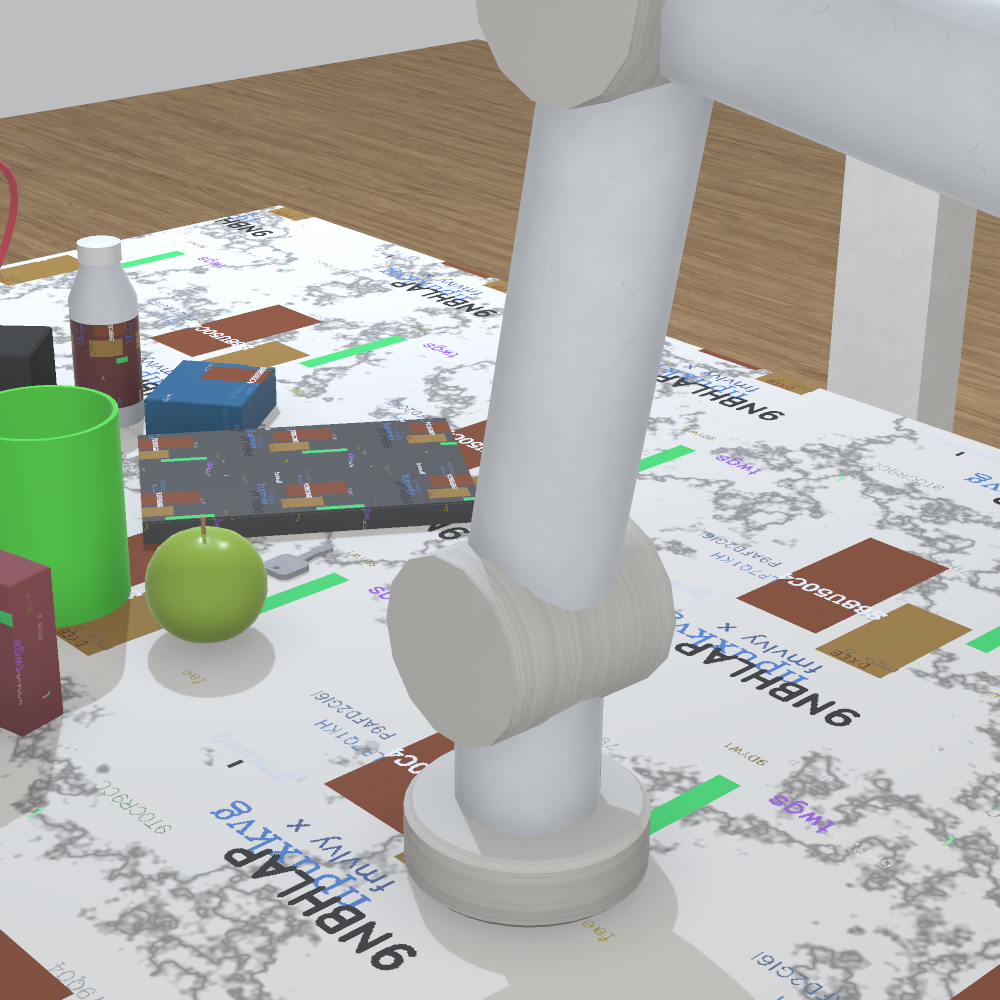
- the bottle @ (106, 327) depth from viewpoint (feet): 5
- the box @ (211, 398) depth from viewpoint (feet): 5
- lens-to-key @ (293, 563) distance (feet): 4
